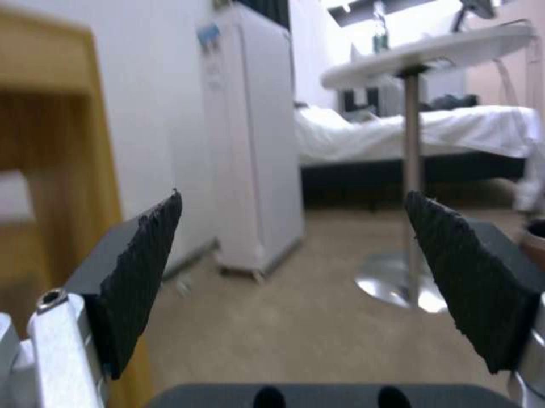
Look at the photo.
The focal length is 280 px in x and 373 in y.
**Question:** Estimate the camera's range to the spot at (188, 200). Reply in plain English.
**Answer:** The spot at (188, 200) sits 176.0 cm from the camera.

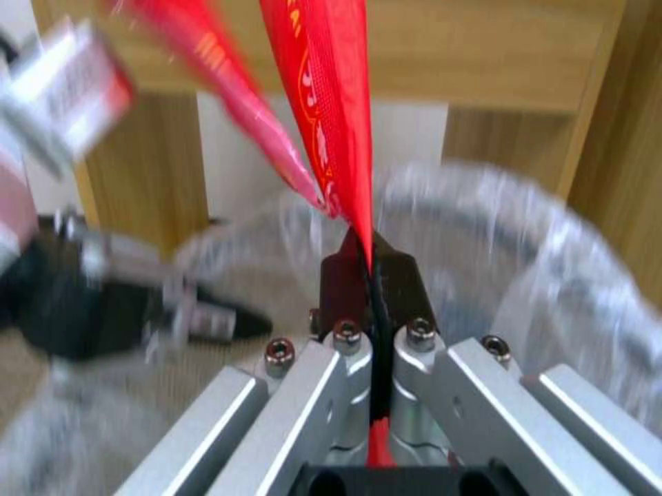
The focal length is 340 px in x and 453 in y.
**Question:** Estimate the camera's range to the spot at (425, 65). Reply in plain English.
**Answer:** The spot at (425, 65) sits 34.7 cm from the camera.

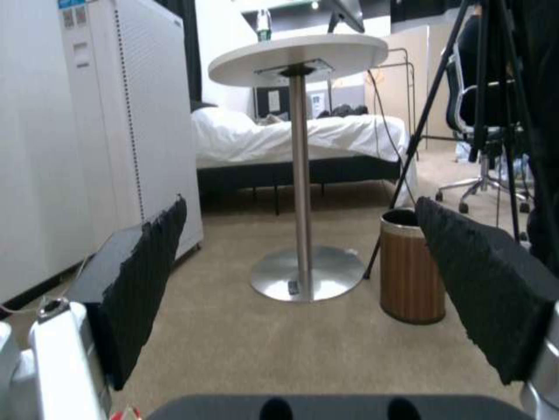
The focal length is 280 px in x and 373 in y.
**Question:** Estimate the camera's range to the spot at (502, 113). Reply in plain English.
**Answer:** The spot at (502, 113) sits 100.3 cm from the camera.

